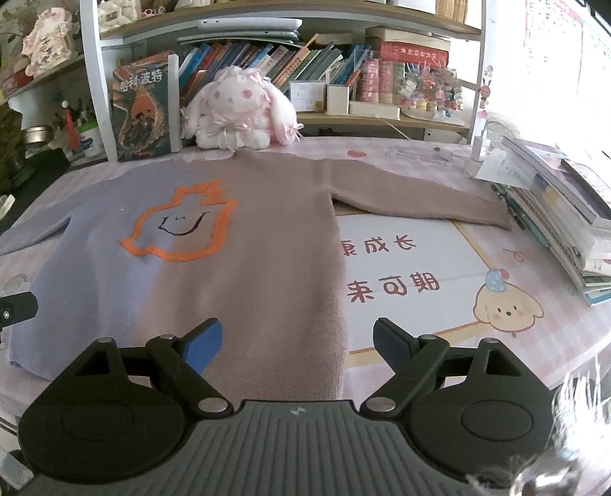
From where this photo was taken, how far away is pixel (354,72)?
569 mm
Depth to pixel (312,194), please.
371 mm
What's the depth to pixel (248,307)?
238 mm
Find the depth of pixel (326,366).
192 mm
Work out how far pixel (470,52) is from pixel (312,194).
670 mm
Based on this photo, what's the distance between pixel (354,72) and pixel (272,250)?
536 mm
